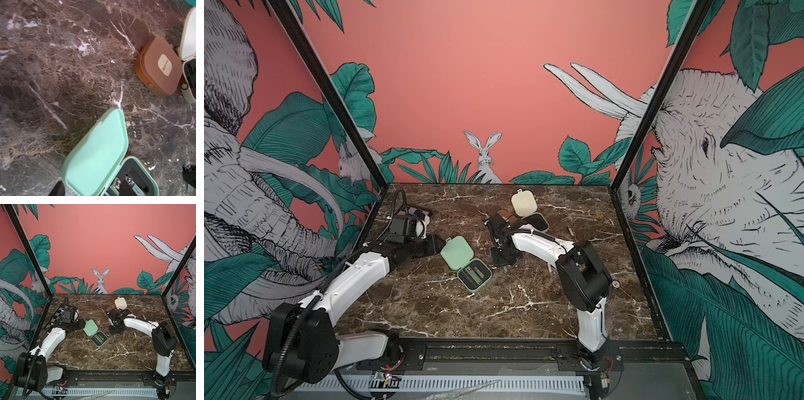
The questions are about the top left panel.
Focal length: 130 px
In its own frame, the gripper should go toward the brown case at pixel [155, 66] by 14 centimeters to the right and 5 centimeters up.
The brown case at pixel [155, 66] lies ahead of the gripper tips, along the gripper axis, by 23 centimeters.
